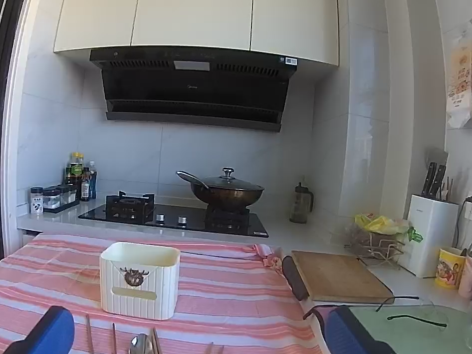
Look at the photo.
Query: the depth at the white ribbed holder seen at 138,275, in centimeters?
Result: 59.8 centimeters
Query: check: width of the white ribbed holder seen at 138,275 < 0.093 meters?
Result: no
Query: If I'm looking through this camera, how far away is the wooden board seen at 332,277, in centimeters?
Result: 70.7 centimeters
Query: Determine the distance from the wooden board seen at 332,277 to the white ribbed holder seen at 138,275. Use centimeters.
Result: 47.0 centimeters
